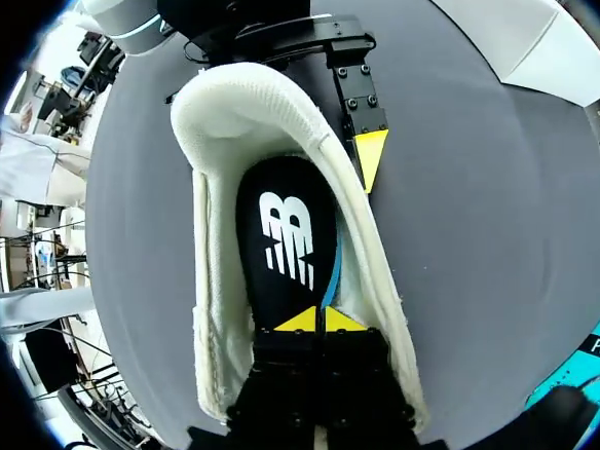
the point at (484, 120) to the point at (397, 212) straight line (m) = 0.131
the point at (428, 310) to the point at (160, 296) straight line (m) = 0.255
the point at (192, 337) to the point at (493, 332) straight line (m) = 0.288
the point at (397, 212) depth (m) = 0.142
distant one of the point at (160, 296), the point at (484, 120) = point at (160, 296)
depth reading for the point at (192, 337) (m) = 0.178
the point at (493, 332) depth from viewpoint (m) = 0.114
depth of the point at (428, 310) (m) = 0.133
